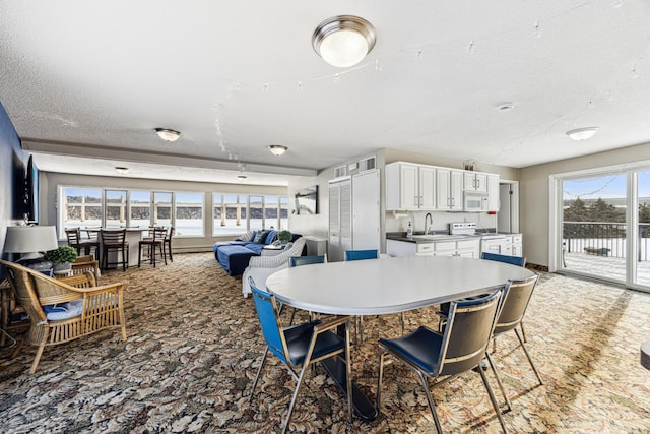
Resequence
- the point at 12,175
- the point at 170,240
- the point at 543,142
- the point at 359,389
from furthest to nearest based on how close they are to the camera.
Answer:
the point at 170,240, the point at 543,142, the point at 12,175, the point at 359,389

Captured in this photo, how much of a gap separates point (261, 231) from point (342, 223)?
2.89 meters

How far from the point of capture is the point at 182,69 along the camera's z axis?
213 centimetres

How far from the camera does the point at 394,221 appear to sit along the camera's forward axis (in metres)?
4.81

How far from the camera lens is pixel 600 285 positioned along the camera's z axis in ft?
15.3

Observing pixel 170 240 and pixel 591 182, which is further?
pixel 170 240

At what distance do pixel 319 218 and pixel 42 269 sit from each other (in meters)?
5.01

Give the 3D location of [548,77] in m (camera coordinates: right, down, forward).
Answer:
(1.96, -1.22, 2.25)

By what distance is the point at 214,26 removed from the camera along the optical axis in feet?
5.39

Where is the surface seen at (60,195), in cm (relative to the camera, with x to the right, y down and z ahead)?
(-757, -61, 738)

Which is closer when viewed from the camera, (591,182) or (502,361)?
(502,361)

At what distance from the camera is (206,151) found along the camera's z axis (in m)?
5.04

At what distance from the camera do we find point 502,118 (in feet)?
10.5

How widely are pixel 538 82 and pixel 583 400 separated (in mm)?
2573

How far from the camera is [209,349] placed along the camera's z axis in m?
2.52

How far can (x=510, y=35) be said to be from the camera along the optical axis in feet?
5.62

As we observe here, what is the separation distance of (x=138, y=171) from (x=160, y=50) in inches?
250

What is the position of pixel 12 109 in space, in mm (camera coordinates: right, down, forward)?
(-3548, -1223, 2928)

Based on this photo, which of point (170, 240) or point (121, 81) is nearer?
point (121, 81)

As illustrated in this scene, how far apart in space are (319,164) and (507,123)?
3.74 meters

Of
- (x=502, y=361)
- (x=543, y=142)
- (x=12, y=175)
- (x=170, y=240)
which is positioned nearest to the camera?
(x=502, y=361)

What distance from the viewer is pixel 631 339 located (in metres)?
2.68

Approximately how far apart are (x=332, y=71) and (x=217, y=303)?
11.2 ft
